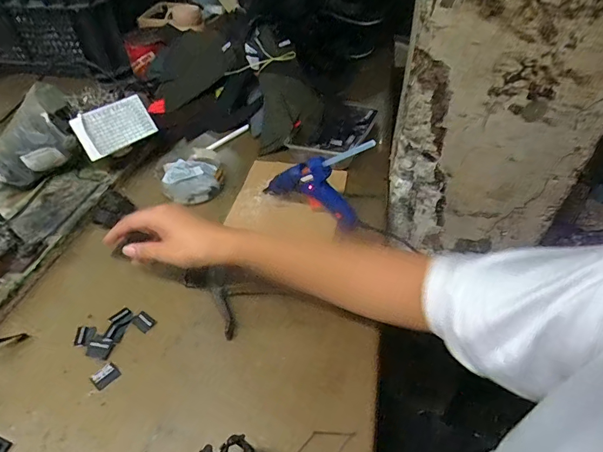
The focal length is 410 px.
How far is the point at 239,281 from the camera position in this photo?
0.493m

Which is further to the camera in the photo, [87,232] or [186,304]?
[87,232]

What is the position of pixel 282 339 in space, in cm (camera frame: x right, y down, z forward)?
(-2.1, 12.5, 45.2)

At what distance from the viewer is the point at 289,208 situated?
23.26 inches

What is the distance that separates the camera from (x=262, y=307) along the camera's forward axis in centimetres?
47.6

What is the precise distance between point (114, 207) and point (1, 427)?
0.296 meters

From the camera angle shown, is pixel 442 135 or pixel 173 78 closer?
pixel 442 135

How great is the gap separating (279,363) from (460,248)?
31.4 cm

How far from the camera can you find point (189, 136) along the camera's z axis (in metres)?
0.869

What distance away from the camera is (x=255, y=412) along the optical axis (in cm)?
39.1

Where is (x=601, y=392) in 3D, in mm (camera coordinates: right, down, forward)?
(167, 92, 227)

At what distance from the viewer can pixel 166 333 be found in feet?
1.491

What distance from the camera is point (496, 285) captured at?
1.045 feet

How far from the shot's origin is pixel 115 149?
23.59 inches

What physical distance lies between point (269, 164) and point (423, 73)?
0.992ft

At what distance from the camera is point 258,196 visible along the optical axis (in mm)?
609

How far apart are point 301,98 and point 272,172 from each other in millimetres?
144

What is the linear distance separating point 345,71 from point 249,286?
0.783 m

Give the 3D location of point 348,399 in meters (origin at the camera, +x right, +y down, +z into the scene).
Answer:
(0.046, 0.170, 0.400)

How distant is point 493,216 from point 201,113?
592mm

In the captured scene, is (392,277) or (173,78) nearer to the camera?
(392,277)

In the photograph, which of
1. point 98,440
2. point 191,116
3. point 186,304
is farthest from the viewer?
point 191,116

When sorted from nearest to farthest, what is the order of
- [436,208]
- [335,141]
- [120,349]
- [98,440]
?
[98,440] → [120,349] → [436,208] → [335,141]
